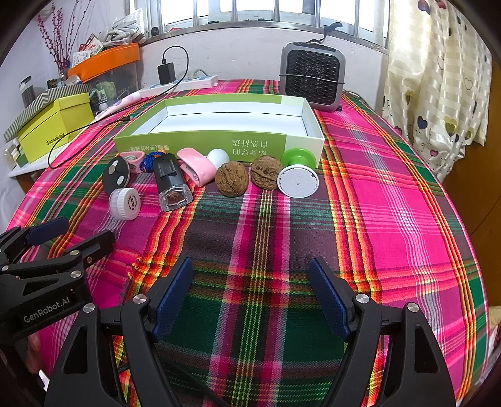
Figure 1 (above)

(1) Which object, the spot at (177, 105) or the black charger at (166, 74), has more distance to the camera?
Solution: the black charger at (166, 74)
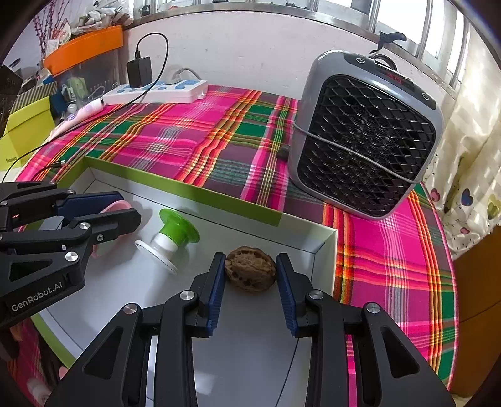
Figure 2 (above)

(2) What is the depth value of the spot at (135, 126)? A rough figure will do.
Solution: roughly 23 centimeters
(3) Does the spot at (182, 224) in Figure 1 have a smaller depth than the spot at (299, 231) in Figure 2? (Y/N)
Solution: N
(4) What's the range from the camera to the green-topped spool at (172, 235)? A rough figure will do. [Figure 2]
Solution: roughly 11 centimeters
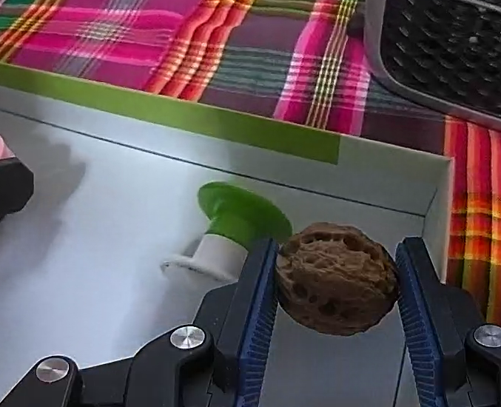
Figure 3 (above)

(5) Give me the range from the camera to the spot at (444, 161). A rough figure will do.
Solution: roughly 13 centimeters
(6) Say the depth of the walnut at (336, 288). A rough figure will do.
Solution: roughly 10 centimeters
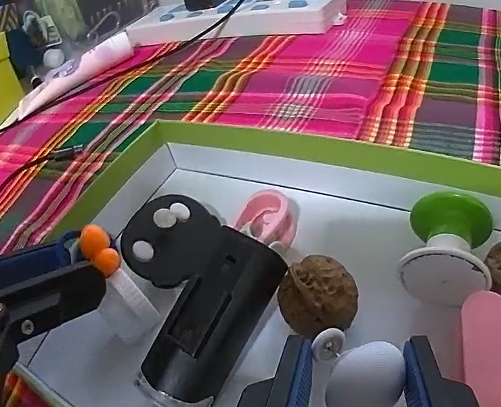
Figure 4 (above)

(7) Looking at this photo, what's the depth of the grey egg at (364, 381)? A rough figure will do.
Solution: roughly 10 centimeters
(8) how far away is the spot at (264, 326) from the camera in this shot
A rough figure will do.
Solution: roughly 16 centimeters
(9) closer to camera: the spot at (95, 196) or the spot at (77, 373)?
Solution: the spot at (77, 373)
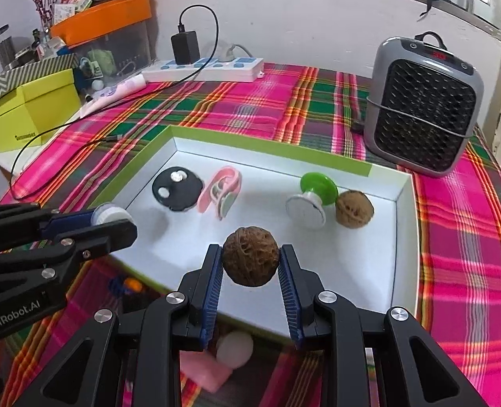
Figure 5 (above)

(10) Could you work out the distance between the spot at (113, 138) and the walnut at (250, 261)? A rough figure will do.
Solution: roughly 28 centimeters
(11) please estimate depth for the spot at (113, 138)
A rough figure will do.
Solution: roughly 28 centimeters
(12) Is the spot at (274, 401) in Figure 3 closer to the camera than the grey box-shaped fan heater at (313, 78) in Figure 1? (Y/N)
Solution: Y
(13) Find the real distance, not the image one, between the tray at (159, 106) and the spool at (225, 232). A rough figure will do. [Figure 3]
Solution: roughly 6 centimeters
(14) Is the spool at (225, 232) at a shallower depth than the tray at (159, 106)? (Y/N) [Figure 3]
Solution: Y
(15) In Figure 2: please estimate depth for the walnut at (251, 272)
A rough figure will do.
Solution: roughly 10 centimeters
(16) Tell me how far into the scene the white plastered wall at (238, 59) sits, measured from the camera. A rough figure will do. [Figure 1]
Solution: roughly 51 centimeters
